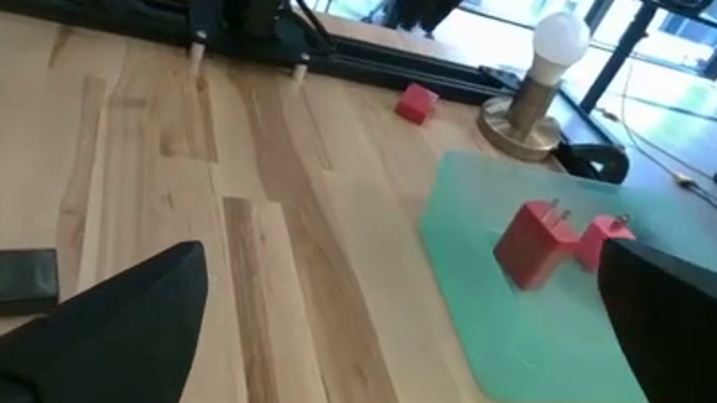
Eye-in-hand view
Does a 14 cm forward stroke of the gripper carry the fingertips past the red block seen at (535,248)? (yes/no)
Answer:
No
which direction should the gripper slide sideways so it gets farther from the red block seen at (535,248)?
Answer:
Left
